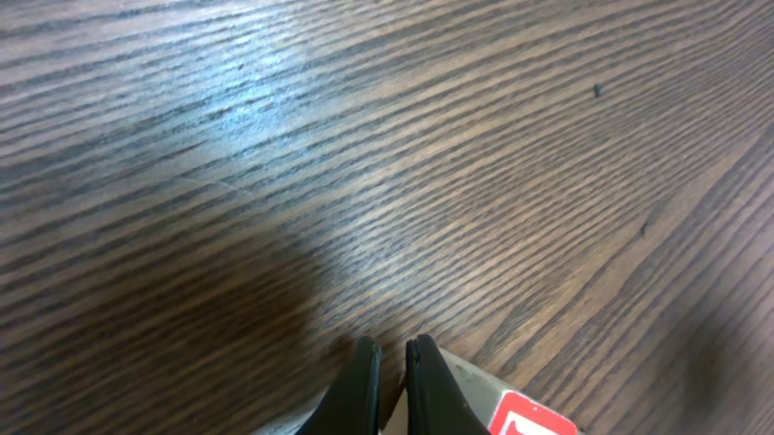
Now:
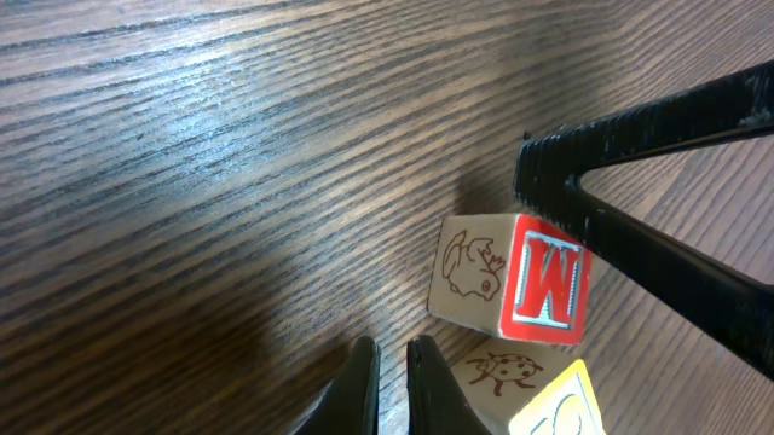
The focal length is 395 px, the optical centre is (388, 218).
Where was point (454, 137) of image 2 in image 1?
[523, 84]
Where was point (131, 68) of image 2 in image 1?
[234, 3]
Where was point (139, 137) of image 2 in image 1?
[240, 67]
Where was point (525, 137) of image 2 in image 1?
[595, 88]
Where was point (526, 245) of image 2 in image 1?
moved
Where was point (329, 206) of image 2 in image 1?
[402, 143]
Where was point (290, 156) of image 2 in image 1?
[370, 93]
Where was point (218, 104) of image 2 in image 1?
[307, 40]
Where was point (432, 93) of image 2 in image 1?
[504, 40]
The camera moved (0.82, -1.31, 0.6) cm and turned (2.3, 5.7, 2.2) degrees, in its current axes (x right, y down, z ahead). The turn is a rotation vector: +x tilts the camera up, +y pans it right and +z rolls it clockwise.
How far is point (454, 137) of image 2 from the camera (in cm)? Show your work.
In image 1: (523, 84)
Lens distortion: small
With the camera's turn undone = (523, 84) rotated by (-2.3, -5.7, -2.2) degrees = (474, 101)
Disparity in y = 101 - 137 = -36 px
Pixels from centre = 101 - 218 = -117 px
Depth = (focal length * move down - pixels from centre * move ahead) / disparity = (395 * (-1.31) - (-117) * 0.6) / (-36) = (-517.45 - (-70.2)) / (-36) = -447.25 / (-36) = 12.4 cm
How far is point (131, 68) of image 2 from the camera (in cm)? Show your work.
In image 1: (234, 3)
Lens distortion: small
With the camera's turn undone = (234, 3) rotated by (-2.3, -5.7, -2.2) degrees = (182, 21)
Disparity in x = 182 - 131 = 51 px
Pixels from centre = 182 - 388 = -206 px
Depth = (focal length * move right - pixels from centre * move ahead) / disparity = (395 * 0.82 - (-206) * 0.6) / 51 = (323.9 - (-123.6)) / 51 = 447.5 / 51 = 8.8 cm
